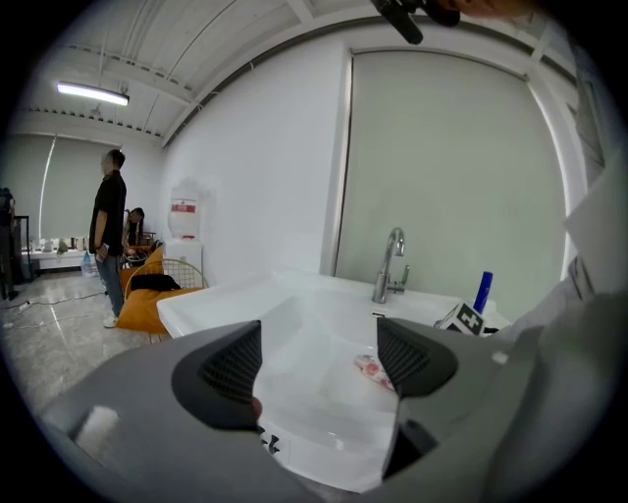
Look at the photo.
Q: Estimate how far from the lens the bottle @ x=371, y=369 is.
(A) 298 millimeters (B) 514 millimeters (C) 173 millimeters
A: A
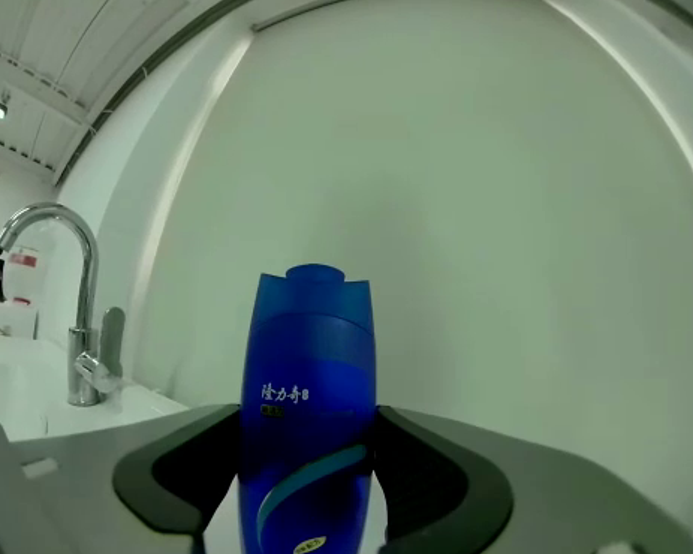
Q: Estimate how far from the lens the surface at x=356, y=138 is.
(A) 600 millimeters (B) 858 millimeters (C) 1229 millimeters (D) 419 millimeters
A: D
